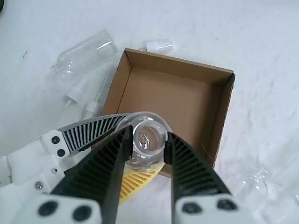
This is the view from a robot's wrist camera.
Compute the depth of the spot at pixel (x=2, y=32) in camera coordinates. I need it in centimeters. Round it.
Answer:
It's about 40 cm away.
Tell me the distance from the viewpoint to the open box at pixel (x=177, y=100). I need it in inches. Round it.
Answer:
13 in, roughly.
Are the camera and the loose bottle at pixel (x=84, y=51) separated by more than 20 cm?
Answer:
Yep.
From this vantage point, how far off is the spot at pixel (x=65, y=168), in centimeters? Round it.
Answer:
It's roughly 16 cm from the lens.
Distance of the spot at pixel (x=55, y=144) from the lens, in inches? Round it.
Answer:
The spot at pixel (x=55, y=144) sits about 6 in away.
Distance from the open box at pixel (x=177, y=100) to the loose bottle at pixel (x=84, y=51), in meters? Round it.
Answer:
That's roughly 0.18 m.
